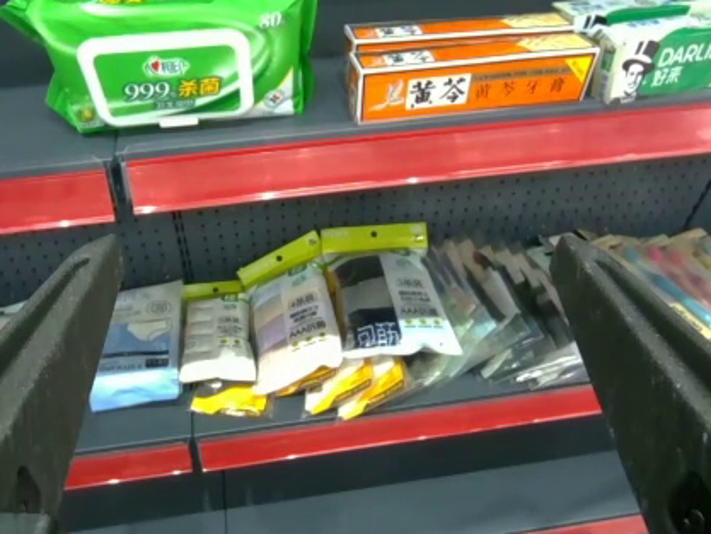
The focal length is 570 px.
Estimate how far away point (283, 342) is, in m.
0.73
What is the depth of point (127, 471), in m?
0.71
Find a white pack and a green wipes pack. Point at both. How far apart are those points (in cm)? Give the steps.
White pack: pixel (219, 359), depth ≈ 73.8 cm
Green wipes pack: pixel (178, 45), depth ≈ 37.8 cm
Gap across the image ≈ 26.4 cm
Depth gap = 73.8 - 37.8 = 36.0 cm
Total distance = sqrt(gap across the image^2 + depth gap^2) = sqrt(26.4^2 + 36.0^2) = 44.6 cm
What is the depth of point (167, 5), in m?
0.37
